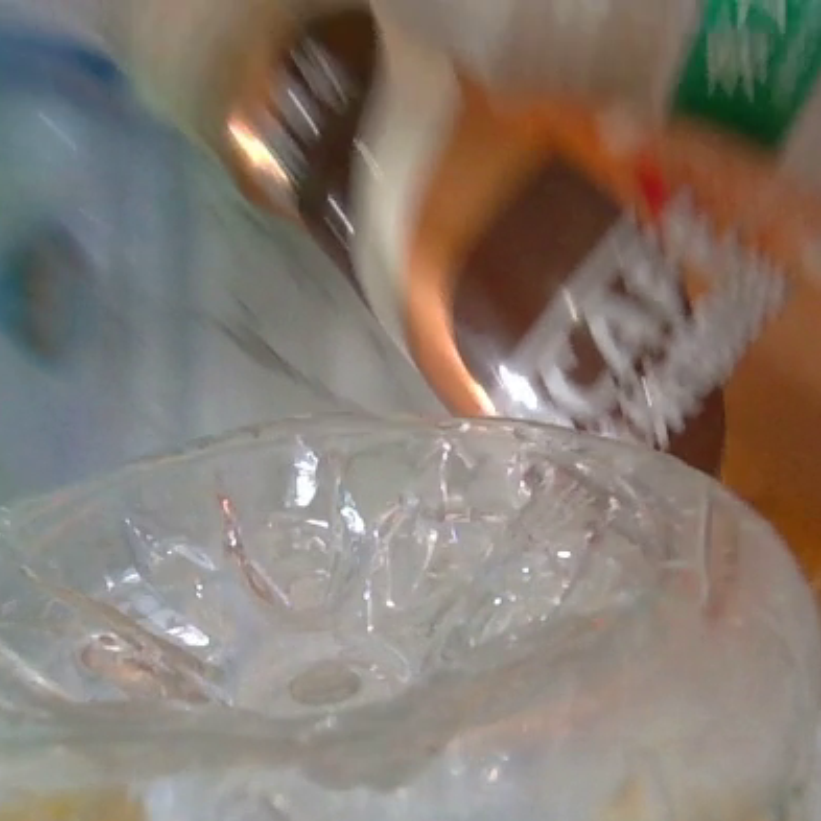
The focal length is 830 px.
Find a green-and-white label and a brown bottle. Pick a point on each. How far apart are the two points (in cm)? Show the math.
Green-and-white label: pixel (759, 53), depth ≈ 11.3 cm
Brown bottle: pixel (588, 270), depth ≈ 10.4 cm
Offset across the image ≈ 4.2 cm
Depth offset = 11.3 - 10.4 = 0.9 cm
Total distance = √(offset across the image² + depth offset²) = √(4.2² + 0.9²) = 4.3 cm
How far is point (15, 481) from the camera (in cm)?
17.1
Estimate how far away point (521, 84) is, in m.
0.120
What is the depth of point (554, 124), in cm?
11.2
